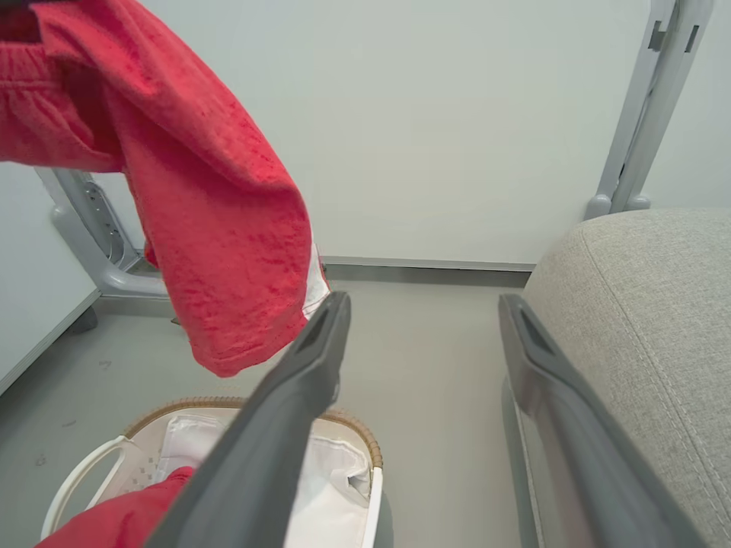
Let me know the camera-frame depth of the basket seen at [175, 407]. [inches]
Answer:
18.2
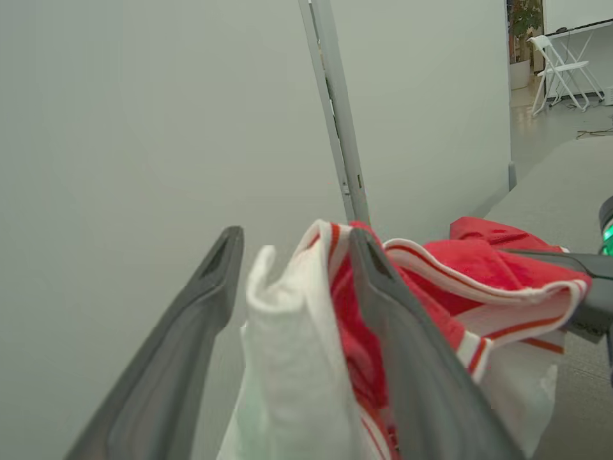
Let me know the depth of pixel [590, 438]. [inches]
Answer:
14.5
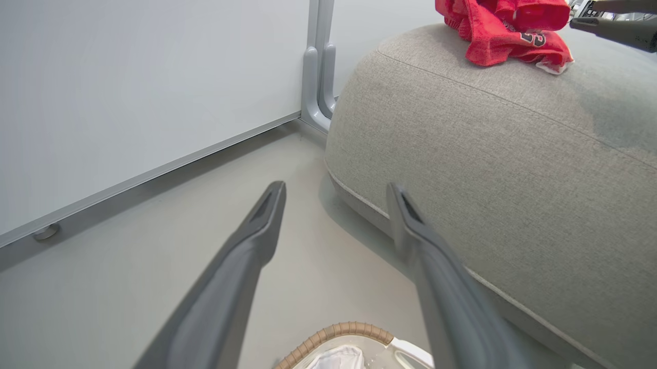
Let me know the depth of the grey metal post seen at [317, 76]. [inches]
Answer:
25.6
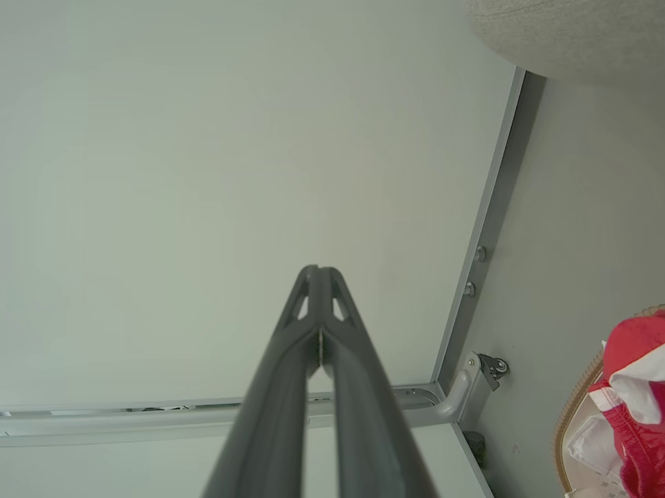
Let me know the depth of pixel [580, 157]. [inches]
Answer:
22.6
